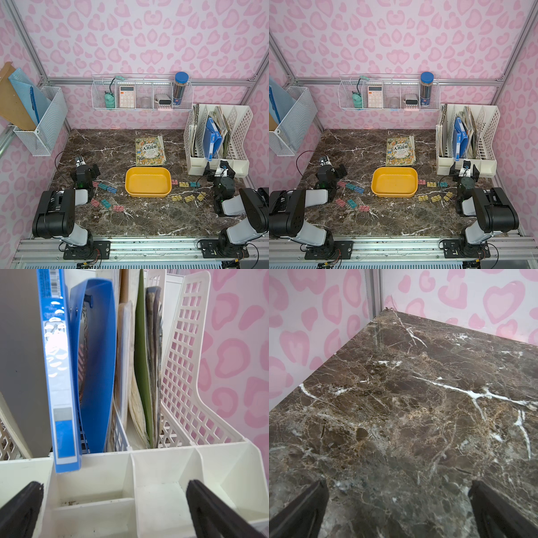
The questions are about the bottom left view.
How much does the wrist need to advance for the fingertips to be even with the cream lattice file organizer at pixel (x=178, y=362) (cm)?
28.4cm
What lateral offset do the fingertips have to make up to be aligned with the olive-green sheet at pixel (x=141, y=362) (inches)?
Right 1.4in
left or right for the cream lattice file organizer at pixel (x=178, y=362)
Right
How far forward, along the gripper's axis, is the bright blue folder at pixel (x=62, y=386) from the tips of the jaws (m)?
0.044m
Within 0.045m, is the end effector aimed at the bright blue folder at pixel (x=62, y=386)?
No
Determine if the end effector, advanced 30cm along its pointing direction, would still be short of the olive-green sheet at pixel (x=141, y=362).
No
